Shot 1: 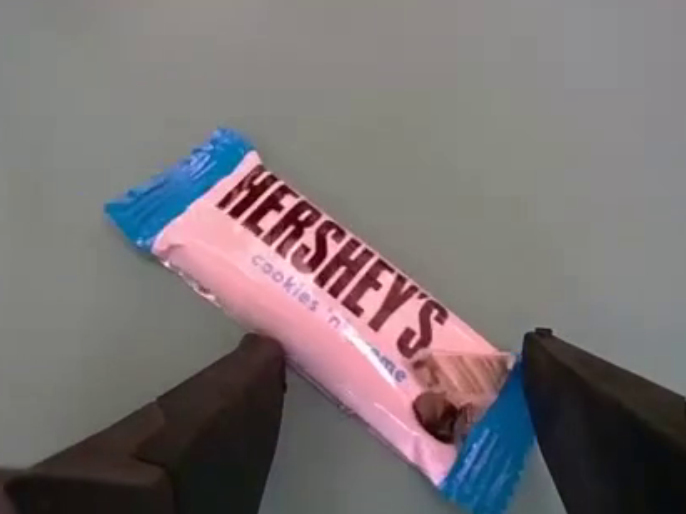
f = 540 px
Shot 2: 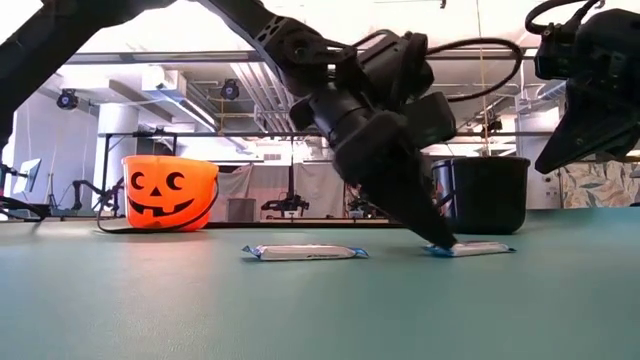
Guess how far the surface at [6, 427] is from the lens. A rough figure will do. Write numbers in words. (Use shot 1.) Ten centimetres
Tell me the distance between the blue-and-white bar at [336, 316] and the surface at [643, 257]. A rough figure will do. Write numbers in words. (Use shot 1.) Eight centimetres
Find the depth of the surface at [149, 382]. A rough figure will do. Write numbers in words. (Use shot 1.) Ten centimetres
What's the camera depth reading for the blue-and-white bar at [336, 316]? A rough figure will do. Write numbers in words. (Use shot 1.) Eleven centimetres
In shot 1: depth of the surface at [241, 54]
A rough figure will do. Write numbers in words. Thirteen centimetres
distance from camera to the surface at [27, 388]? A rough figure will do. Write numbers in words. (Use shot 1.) Ten centimetres
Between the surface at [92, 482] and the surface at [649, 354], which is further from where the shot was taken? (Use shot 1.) The surface at [649, 354]
